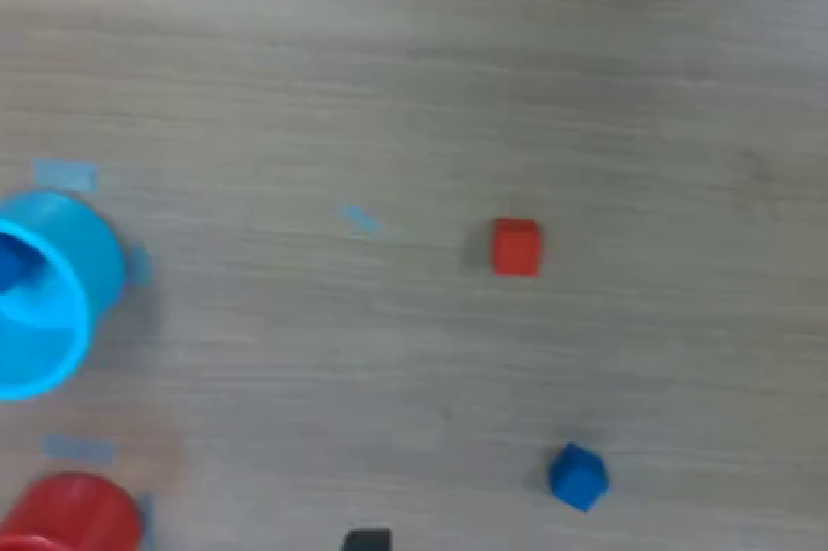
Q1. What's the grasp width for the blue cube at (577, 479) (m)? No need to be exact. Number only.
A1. 0.04

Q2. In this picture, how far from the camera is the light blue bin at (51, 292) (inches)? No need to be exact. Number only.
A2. 20

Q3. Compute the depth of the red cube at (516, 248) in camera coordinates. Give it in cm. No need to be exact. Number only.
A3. 48

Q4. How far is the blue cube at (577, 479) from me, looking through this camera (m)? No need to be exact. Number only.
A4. 0.53

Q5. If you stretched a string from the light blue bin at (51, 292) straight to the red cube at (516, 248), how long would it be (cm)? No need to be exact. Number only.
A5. 26

